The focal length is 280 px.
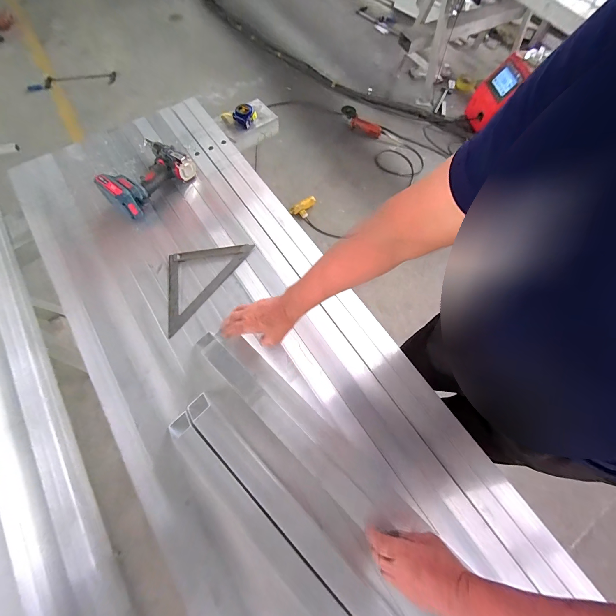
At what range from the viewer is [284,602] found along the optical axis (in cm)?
42.8

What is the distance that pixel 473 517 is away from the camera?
498 millimetres

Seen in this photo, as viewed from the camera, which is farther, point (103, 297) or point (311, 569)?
point (103, 297)

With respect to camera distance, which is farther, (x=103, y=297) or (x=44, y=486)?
(x=103, y=297)

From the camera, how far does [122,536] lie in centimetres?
96.0

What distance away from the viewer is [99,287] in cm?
64.9

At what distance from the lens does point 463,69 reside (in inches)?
79.55

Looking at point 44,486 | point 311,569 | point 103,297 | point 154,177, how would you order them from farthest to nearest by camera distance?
point 154,177
point 103,297
point 44,486
point 311,569

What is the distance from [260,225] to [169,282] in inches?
10.40

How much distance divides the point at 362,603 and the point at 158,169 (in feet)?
3.19

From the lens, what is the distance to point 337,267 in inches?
15.80

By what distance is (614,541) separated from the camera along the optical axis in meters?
0.94

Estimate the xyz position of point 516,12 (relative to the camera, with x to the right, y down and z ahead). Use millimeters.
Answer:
(1312, -1858, 1777)

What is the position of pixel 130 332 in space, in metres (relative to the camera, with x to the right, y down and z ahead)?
(-0.385, 0.054, 0.612)

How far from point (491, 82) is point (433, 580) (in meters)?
2.40

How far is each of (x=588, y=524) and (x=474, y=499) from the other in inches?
35.83

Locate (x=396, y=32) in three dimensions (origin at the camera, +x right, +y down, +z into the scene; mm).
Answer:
(647, -2021, 2071)

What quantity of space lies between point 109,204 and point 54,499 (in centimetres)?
65.3

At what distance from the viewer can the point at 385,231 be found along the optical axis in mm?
341

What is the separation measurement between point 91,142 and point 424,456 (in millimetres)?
1158

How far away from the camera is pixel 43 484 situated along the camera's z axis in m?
0.48

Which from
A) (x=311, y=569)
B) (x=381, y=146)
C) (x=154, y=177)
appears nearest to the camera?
(x=311, y=569)

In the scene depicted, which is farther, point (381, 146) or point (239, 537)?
point (381, 146)
